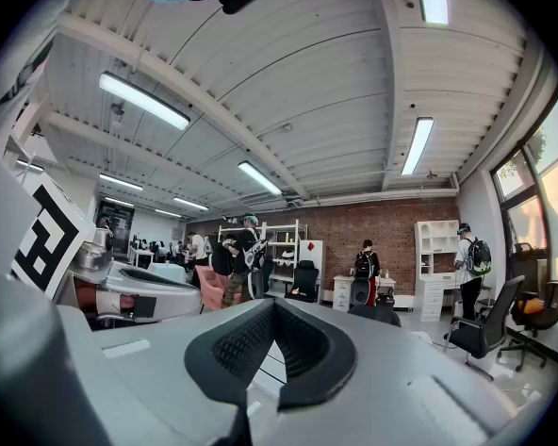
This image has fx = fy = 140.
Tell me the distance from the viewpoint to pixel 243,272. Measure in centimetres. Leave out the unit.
183.0

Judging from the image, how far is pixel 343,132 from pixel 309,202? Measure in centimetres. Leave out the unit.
192.0

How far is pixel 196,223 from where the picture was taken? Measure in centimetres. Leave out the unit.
579.0

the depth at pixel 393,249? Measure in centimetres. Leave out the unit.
258.8

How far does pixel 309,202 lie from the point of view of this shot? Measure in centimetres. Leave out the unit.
349.6

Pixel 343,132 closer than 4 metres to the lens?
Yep.

